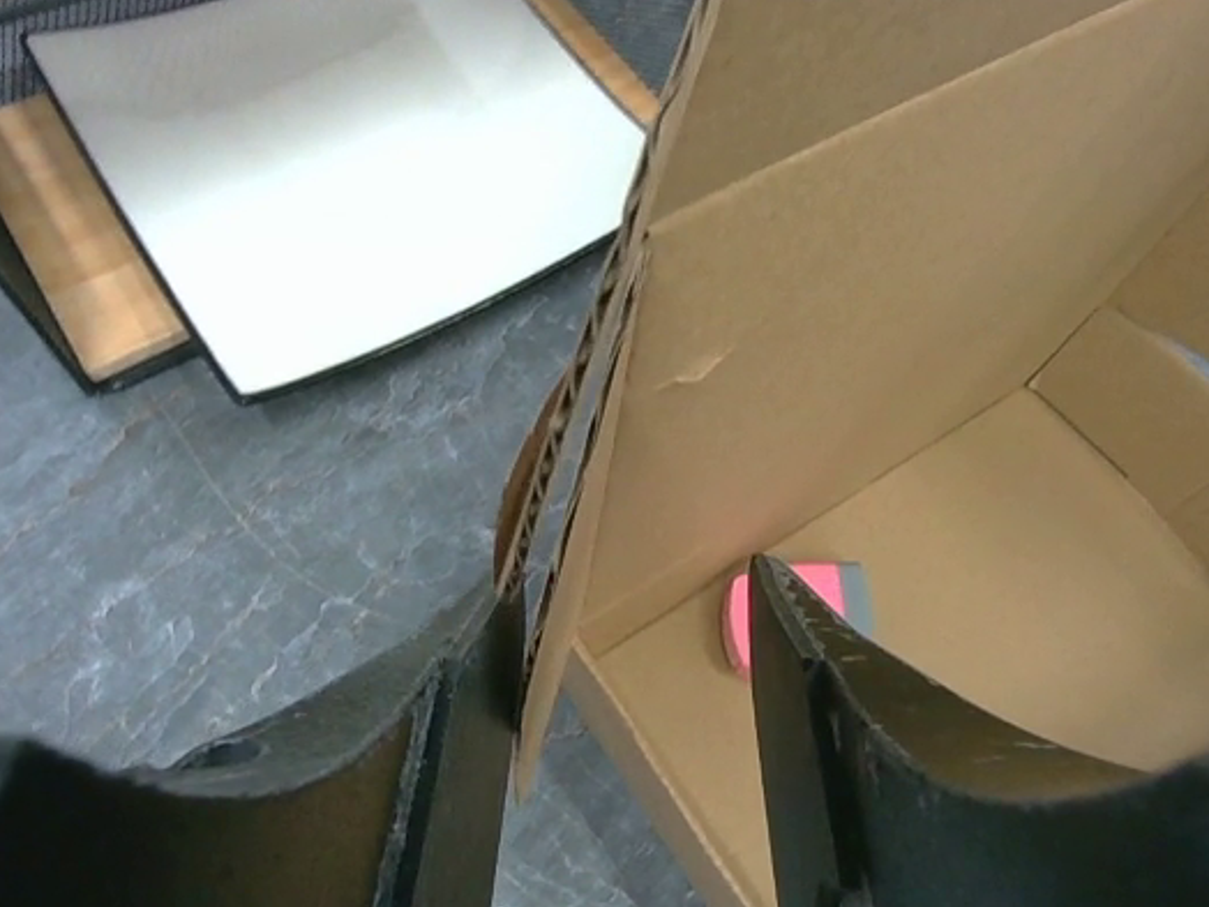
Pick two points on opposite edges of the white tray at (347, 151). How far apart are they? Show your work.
Real span ≈ 21.2 cm
Edge pixels: (134, 236), (539, 18)
Span in the image = √((539 - 134)² + (236 - 18)²) = 460 px
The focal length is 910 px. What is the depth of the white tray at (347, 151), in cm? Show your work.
Distance from the camera = focal length × real span / span in the image = 910 × 21.2 / 460 = 41.9 cm
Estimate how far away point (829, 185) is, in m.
0.141
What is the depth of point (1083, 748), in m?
0.341
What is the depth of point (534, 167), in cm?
39.7
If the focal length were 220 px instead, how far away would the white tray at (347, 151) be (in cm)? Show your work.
Distance from the camera = focal length × real span / span in the image = 220 × 21.2 / 460 = 10.1 cm
